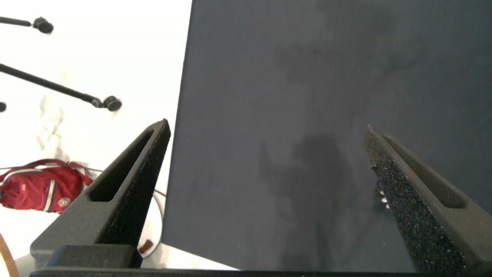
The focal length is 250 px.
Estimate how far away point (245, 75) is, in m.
0.402
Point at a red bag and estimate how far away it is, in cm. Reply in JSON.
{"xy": [43, 189], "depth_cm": 142.1}
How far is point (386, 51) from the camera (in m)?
0.343
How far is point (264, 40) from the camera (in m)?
0.391
